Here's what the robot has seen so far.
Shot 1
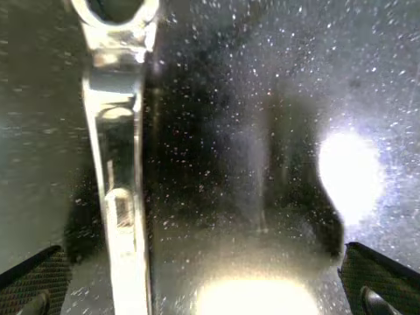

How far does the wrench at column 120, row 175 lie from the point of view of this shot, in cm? 9.2 cm.
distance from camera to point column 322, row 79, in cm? 9.0 cm.
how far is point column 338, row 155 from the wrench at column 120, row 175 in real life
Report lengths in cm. 7.2 cm.
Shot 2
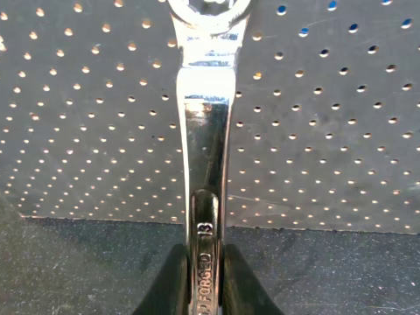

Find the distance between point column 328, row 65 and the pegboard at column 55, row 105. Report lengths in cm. 20.1 cm.
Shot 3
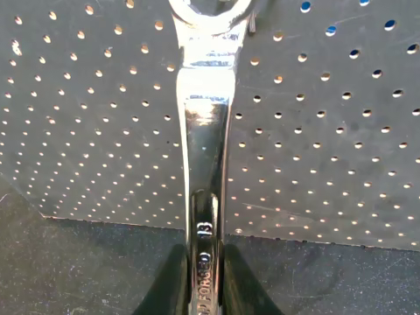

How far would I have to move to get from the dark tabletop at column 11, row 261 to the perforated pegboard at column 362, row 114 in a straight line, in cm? 40.2 cm.
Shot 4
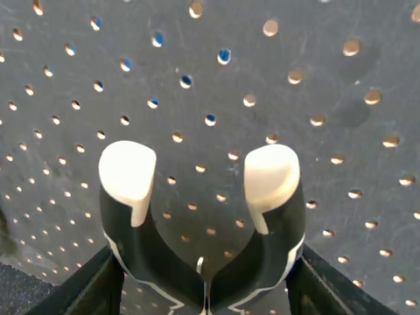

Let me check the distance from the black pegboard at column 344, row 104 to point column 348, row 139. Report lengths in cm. 1.4 cm.
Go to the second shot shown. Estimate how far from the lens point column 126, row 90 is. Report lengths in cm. 20.4 cm.
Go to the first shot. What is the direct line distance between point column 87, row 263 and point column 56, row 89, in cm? 6.4 cm.
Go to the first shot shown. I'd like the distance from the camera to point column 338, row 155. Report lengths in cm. 9.6 cm.
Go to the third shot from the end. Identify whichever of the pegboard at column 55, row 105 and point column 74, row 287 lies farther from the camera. Point column 74, row 287.
